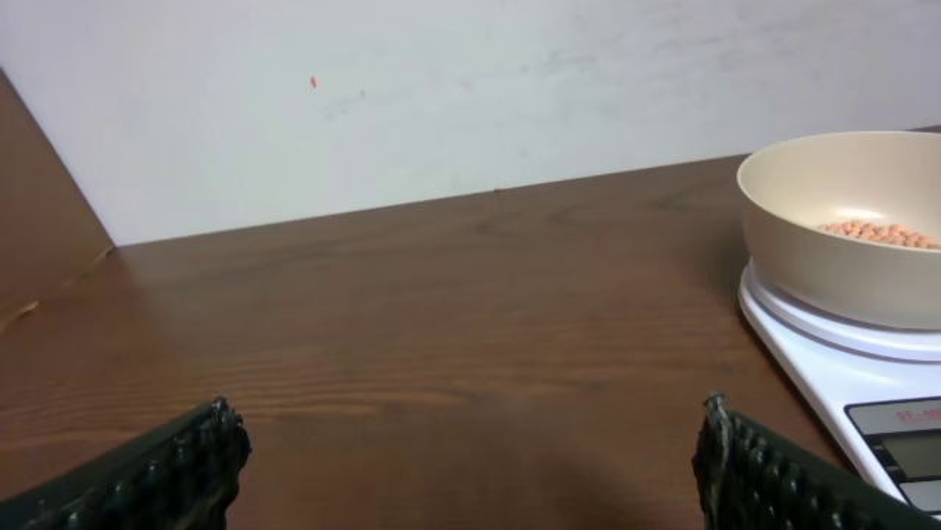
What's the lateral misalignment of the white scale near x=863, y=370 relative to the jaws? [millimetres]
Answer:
Right: 217 mm.
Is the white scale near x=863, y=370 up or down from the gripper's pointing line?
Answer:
Down.
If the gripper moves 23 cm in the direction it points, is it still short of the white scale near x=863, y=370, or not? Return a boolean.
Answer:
False
